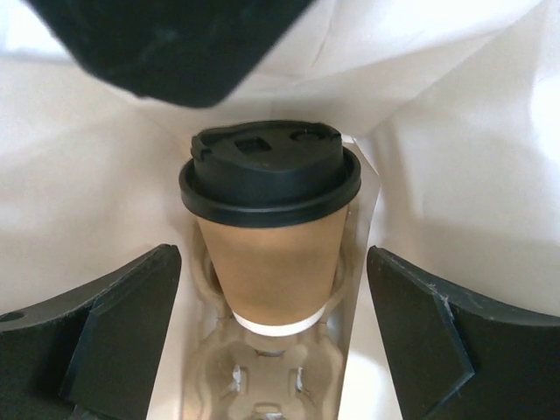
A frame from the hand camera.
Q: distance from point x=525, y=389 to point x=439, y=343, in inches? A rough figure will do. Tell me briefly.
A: About 1 inch, straight-line.
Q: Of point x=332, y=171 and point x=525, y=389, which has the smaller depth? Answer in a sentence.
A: It's point x=525, y=389.
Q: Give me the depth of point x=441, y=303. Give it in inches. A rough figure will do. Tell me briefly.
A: Roughly 3 inches from the viewpoint.
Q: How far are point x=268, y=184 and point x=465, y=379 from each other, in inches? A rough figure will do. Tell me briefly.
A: 3 inches or so.
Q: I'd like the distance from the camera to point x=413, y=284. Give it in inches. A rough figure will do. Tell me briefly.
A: Depth: 4 inches.
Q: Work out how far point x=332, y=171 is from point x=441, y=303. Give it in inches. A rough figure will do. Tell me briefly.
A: 2 inches
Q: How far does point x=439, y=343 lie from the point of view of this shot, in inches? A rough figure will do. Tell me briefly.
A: Around 3 inches.
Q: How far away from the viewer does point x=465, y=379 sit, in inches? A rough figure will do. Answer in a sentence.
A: It's about 3 inches away.
